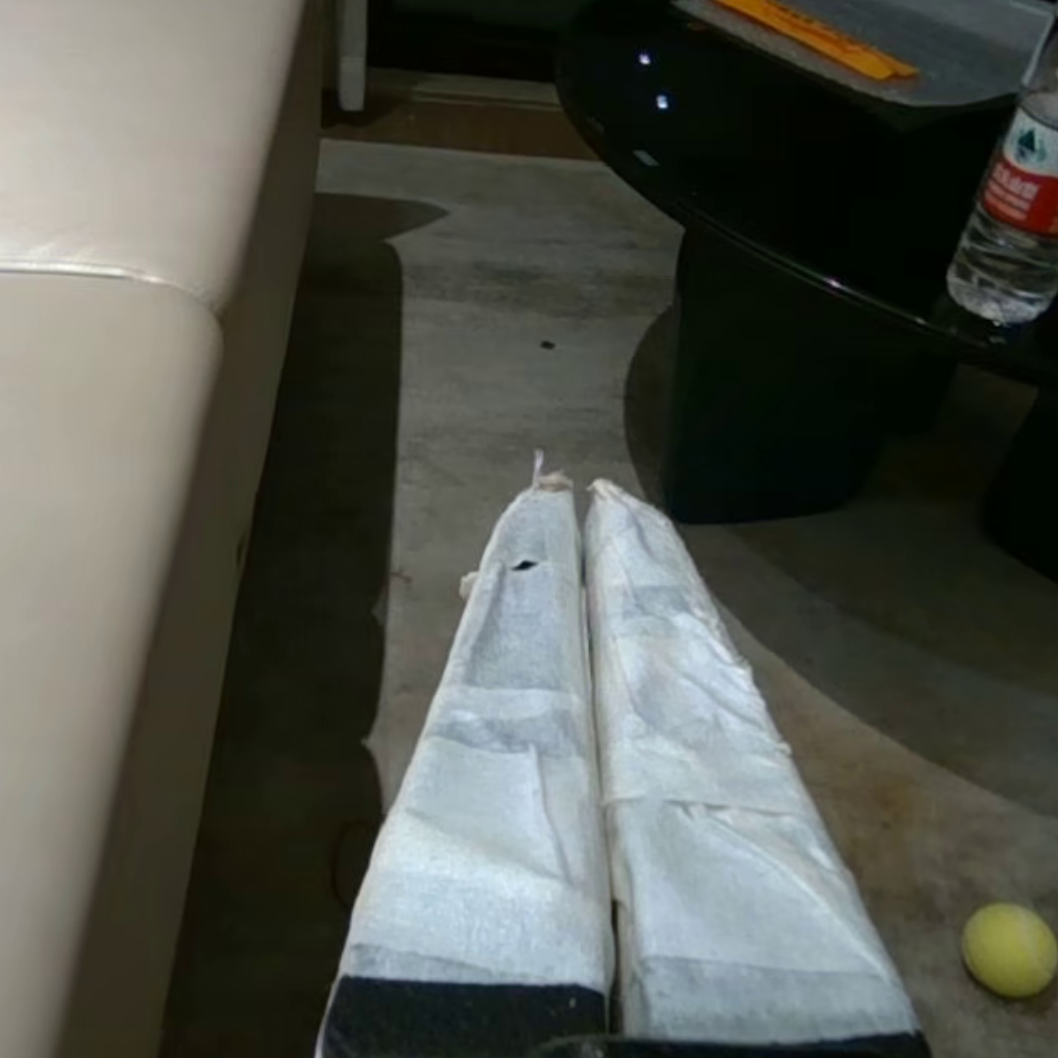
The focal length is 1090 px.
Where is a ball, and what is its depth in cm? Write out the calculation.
Location: (1011, 949)
Endpoints: (1010, 904), (1010, 1001)
Span in the image = 1001 - 904 = 97 px
Physical span ~ 7.0 cm
Distance = focal length * physical span / span in the image = 1090 * 7.0 / 97 = 78.7 cm
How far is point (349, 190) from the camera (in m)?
1.69
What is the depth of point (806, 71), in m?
1.01
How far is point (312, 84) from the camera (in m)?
1.11
